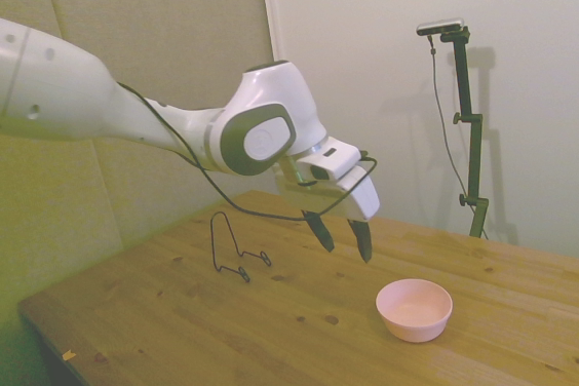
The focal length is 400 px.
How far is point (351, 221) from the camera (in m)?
0.62
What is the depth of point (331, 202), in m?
0.61
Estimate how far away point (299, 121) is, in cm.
56.5
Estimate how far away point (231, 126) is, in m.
0.50
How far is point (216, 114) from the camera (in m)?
0.54
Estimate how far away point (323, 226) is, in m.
0.71
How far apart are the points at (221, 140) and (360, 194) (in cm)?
20.7
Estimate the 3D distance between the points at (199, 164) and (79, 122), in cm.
20.8
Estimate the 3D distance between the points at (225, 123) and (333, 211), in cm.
22.6
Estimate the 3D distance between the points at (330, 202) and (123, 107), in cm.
31.7
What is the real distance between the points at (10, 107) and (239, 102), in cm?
24.3
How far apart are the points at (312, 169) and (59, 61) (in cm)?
32.8
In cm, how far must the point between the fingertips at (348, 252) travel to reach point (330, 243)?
4.1
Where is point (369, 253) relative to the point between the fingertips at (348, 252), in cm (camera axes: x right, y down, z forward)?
3.0, -0.9, -3.9
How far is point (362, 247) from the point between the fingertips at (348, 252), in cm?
6.1
